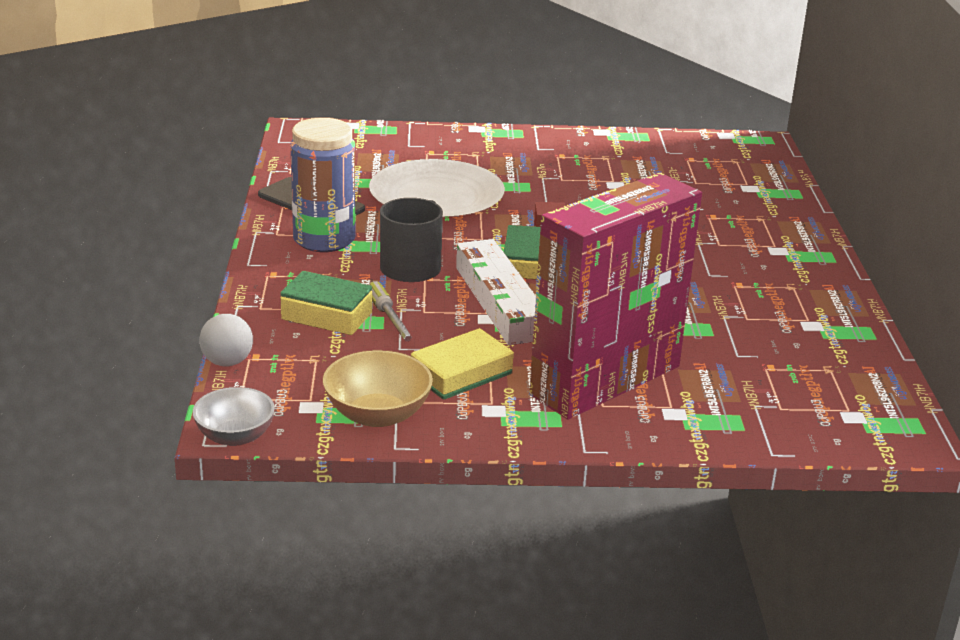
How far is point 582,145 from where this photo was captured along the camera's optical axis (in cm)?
209.3

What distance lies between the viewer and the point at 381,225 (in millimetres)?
1696

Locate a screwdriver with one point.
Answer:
(386,307)

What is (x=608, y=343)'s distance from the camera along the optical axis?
4.772ft

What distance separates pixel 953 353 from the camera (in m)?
1.481

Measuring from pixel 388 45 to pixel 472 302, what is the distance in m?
3.031

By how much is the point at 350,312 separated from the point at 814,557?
2.665 ft

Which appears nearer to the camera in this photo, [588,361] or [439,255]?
[588,361]

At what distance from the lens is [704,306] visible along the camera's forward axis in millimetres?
1684

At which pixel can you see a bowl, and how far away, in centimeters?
[377, 387], 148.7 centimeters

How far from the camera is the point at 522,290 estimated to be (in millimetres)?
1627

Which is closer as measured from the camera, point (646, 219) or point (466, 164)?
point (646, 219)

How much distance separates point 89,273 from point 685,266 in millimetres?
2004

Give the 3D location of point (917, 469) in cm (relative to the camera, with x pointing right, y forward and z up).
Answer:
(44.0, 141.4, -15.0)

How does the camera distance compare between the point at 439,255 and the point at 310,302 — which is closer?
the point at 310,302

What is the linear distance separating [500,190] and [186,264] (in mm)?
1492

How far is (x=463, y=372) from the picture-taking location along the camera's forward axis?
58.51 inches

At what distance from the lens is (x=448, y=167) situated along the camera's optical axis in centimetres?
197.2

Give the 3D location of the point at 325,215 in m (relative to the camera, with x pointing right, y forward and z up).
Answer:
(-0.190, 1.733, 0.129)
